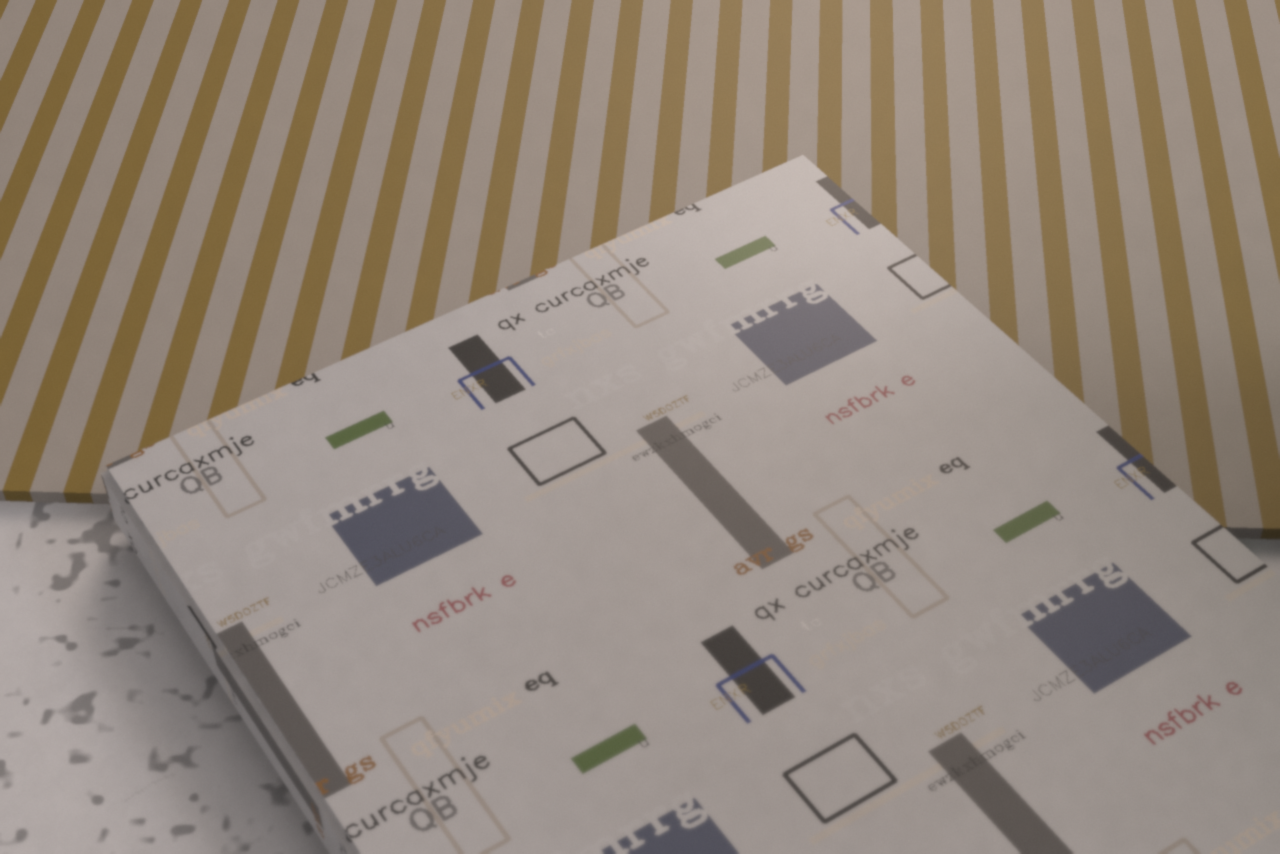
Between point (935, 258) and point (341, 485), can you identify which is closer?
point (341, 485)

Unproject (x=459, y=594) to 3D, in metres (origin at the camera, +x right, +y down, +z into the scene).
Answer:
(-0.023, 0.022, 0.283)

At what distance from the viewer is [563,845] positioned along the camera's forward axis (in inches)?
10.09

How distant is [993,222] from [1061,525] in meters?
0.074

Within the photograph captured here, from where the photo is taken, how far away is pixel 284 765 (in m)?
0.271

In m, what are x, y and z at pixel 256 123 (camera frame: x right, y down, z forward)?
(-0.065, -0.051, 0.370)

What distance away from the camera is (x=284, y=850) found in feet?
0.894

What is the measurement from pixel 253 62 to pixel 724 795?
0.180 metres

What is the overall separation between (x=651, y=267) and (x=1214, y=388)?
0.084 meters

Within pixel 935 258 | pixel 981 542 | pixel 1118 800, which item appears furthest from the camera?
pixel 935 258

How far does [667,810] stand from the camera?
259mm

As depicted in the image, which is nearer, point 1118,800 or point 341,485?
point 1118,800

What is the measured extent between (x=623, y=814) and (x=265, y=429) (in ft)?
0.268

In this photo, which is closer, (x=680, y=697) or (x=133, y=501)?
(x=680, y=697)

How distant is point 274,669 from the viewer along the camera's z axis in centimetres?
27.6

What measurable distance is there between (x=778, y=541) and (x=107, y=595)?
0.304 ft

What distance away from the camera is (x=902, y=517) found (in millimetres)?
290

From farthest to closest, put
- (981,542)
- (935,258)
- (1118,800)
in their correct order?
(935,258)
(981,542)
(1118,800)

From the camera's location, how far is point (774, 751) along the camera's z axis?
10.42 inches

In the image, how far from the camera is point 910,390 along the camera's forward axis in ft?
1.005

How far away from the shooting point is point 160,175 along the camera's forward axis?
36.1 centimetres

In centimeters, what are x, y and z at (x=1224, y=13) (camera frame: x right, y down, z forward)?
(10.2, -7.2, 38.4)

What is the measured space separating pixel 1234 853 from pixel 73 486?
0.166 metres
